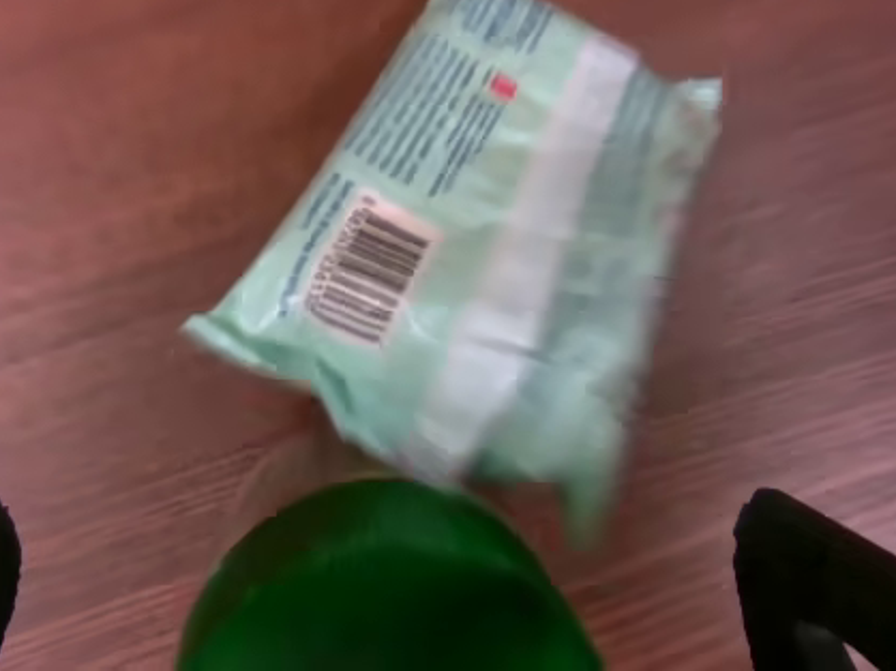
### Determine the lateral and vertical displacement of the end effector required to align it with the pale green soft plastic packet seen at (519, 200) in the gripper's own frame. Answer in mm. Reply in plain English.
To center the pale green soft plastic packet seen at (519, 200) on the tool axis, the gripper moves 31 millimeters to the right and 23 millimeters up.

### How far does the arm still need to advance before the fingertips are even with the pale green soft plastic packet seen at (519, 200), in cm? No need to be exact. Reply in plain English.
Measured along the approach axis, the fingertips are short of the pale green soft plastic packet seen at (519, 200) by 7 centimeters.

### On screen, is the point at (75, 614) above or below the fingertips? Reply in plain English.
In the shot, the point at (75, 614) is below the fingertips.

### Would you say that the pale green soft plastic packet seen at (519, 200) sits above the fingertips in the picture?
Yes.

